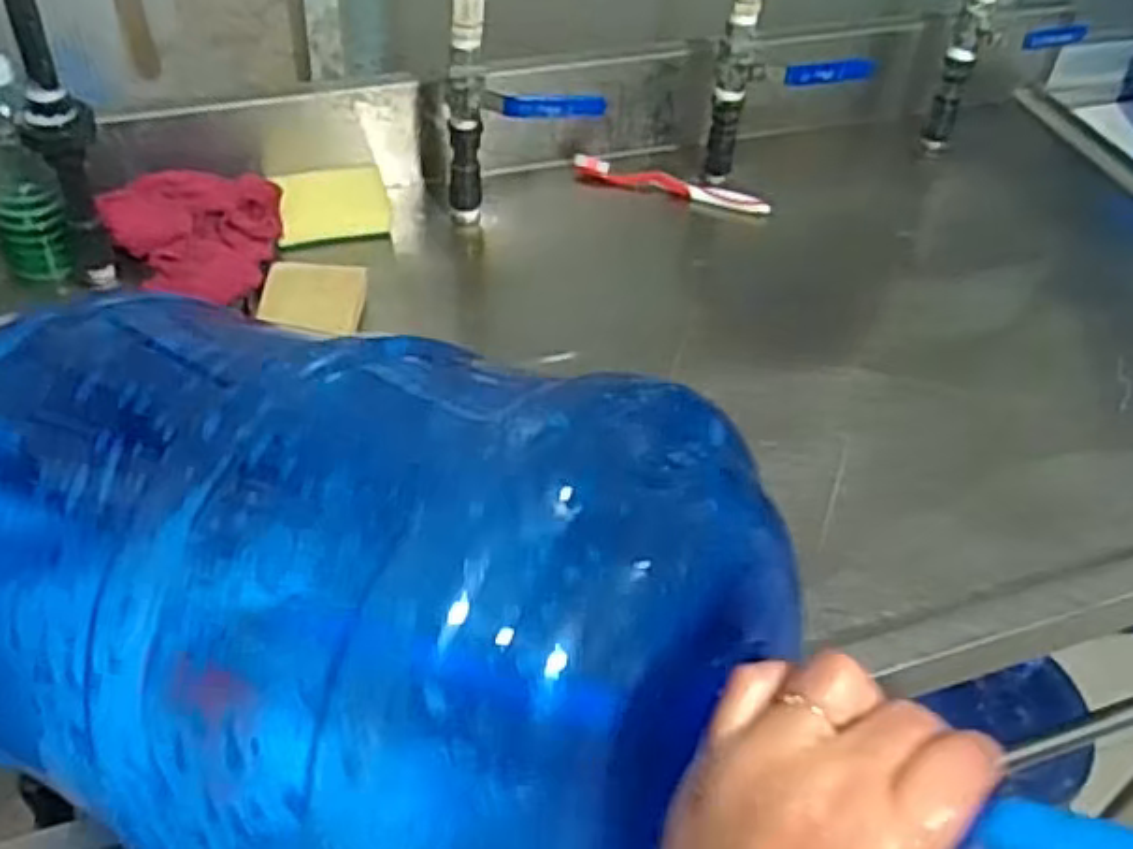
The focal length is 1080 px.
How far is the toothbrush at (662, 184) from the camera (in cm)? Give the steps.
Edge pixels: (572, 164), (771, 207)
Physical size across the line of sight ~ 19.0 cm
Apparent size = sqrt((771 - 572)**2 + (207 - 164)**2) = 204 px
Distance = focal length * physical size / apparent size = 1080 * 19.0 / 204 = 100.6 cm
